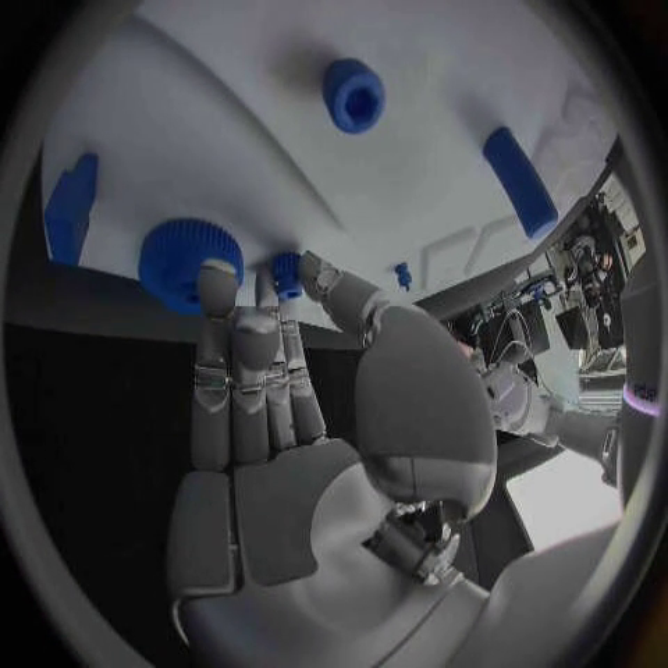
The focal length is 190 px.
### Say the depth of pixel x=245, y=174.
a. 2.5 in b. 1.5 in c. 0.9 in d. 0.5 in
a. 2.5 in

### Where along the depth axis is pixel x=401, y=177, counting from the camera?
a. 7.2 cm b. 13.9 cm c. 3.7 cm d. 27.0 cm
a. 7.2 cm

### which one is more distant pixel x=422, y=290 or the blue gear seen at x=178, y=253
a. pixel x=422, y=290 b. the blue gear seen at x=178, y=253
a. pixel x=422, y=290

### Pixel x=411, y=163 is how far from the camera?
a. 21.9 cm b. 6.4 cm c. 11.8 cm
b. 6.4 cm

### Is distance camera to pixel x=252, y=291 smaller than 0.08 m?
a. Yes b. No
b. No

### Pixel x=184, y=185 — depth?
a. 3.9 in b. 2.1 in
b. 2.1 in

